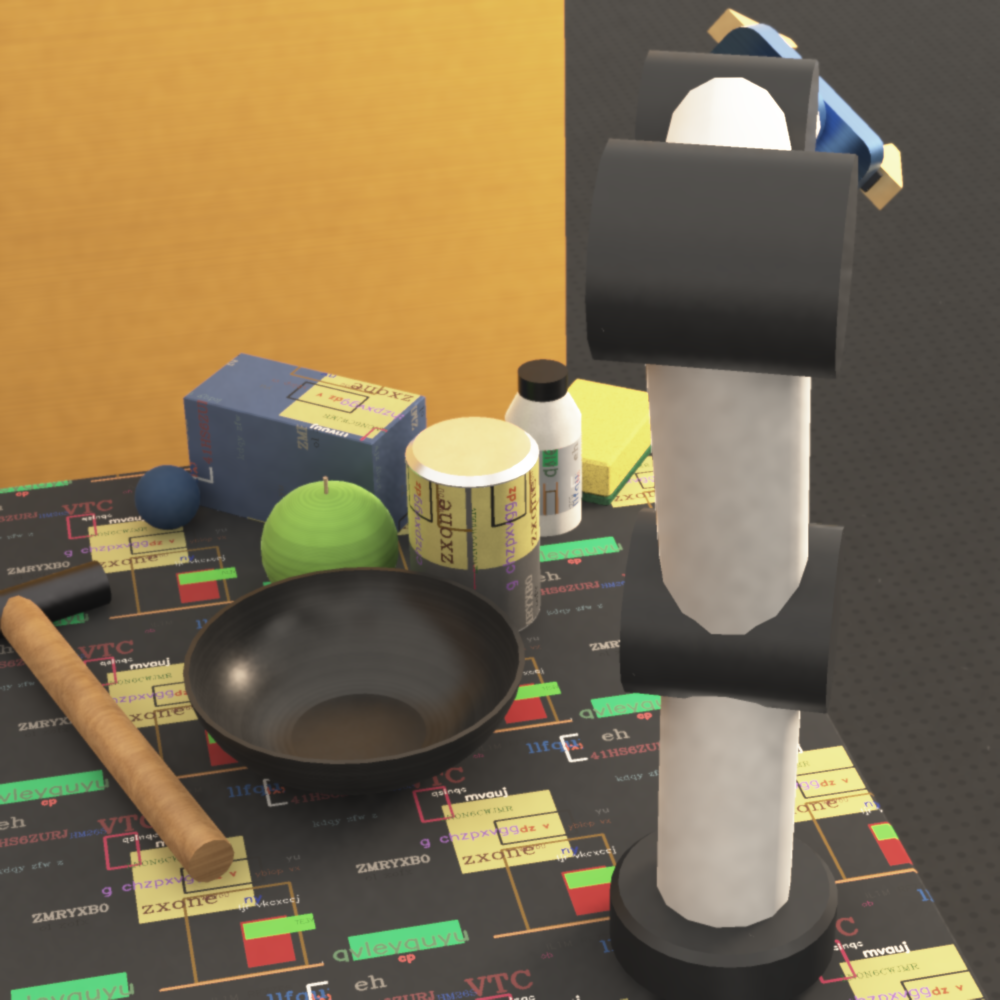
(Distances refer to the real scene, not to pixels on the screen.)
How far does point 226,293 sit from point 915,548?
5.059 ft

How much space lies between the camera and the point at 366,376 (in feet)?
6.133

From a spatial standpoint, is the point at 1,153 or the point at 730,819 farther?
the point at 1,153

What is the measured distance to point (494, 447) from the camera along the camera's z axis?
1322 mm

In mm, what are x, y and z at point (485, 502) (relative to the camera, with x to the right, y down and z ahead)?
(-8, 1, 1300)

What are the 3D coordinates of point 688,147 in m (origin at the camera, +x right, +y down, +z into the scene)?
(0.067, -0.125, 0.849)

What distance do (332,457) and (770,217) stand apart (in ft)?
2.062

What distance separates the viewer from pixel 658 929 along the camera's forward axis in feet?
3.582

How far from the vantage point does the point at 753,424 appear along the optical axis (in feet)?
2.922

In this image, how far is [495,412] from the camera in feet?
6.269

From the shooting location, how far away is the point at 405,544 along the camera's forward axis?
4.737ft

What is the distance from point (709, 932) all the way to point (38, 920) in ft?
1.072

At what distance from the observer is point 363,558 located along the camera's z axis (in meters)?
1.342

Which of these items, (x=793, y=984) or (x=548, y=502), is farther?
(x=548, y=502)

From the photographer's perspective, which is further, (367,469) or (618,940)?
(367,469)

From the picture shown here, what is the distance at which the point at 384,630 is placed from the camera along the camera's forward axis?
1326 millimetres

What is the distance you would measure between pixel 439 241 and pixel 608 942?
2.641ft
